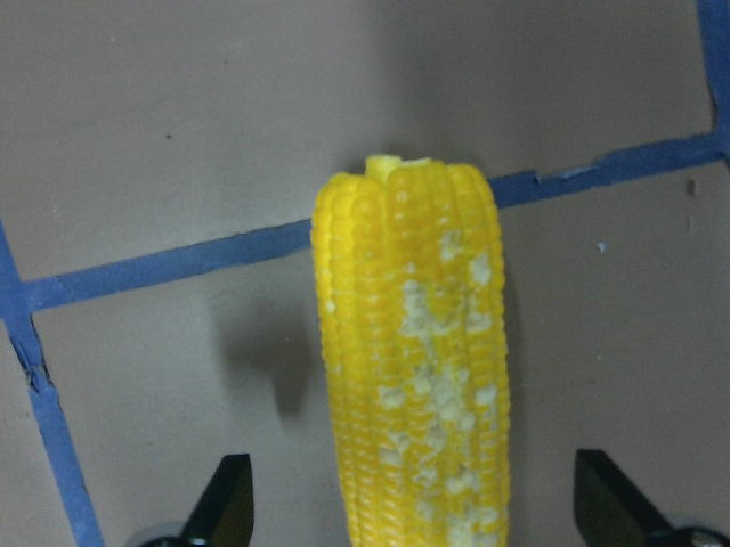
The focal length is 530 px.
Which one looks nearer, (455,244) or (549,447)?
(455,244)

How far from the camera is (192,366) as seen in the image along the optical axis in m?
0.177

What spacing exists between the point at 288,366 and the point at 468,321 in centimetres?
7.3

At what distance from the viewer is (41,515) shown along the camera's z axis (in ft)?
0.609

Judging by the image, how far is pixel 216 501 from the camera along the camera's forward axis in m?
0.120

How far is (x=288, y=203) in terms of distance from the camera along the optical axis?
0.169 meters

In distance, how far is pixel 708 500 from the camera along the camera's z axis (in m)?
0.183

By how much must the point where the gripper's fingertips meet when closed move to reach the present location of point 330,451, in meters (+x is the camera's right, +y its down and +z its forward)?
(-0.025, 0.003, 0.021)

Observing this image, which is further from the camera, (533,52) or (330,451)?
(330,451)

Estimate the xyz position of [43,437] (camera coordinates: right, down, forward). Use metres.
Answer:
(-0.111, 0.056, 0.181)

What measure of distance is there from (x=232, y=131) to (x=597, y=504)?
14.6 centimetres

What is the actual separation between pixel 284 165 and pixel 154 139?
4.1 cm

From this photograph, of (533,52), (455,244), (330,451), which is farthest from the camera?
(330,451)

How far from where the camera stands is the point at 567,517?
0.606 feet

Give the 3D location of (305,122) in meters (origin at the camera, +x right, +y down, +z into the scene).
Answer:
(-0.020, -0.048, 0.165)

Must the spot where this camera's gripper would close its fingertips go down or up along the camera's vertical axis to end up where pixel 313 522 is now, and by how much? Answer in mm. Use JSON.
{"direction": "down", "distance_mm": 29}

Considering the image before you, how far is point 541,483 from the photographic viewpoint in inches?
7.20

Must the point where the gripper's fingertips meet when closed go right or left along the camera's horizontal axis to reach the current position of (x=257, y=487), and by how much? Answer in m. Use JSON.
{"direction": "left", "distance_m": 0.051}

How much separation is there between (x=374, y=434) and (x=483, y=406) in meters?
0.028

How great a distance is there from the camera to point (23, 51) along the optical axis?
0.162 meters

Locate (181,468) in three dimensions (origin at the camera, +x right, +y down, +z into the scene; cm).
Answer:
(-6.4, 6.7, 18.3)

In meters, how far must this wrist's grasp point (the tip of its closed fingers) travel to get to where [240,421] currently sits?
0.060

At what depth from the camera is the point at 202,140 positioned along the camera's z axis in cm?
16.6

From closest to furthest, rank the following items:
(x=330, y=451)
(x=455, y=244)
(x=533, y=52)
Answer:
(x=455, y=244)
(x=533, y=52)
(x=330, y=451)

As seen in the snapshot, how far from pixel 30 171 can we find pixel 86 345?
5.9 centimetres

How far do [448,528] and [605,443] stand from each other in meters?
0.076

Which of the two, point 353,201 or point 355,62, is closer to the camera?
point 353,201
